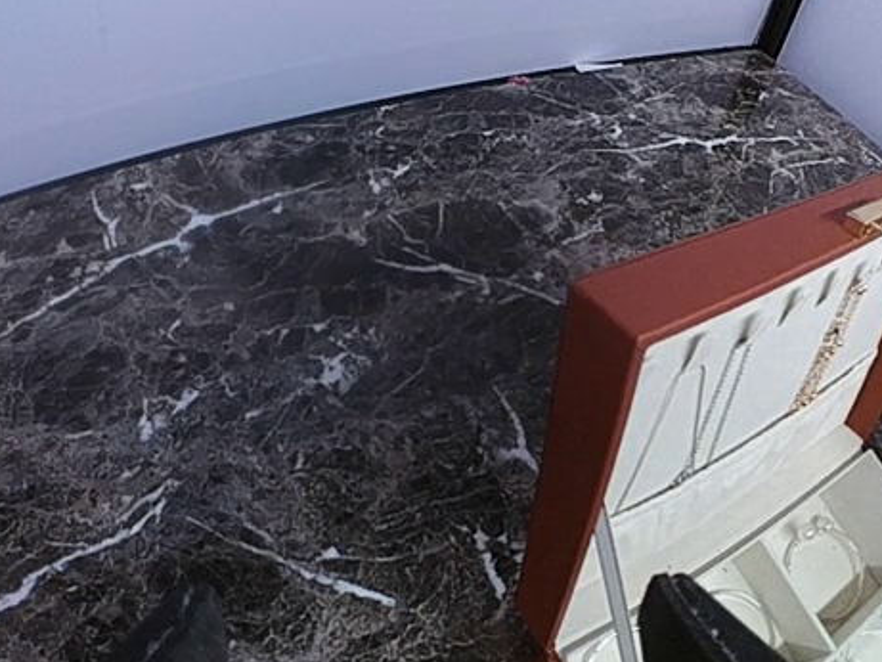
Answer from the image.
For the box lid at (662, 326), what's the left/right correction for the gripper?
5.6 cm right to line up with the box lid at (662, 326).
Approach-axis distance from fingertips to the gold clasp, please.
It's 10.6 cm.
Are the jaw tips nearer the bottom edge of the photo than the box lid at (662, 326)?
Yes.
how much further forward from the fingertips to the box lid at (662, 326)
Approx. 7.0 cm.
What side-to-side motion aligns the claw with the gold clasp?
Probably 14.4 cm right.
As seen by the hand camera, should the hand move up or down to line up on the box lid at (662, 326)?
Up in the wrist-cam view.
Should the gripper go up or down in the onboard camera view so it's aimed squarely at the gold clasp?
Up.
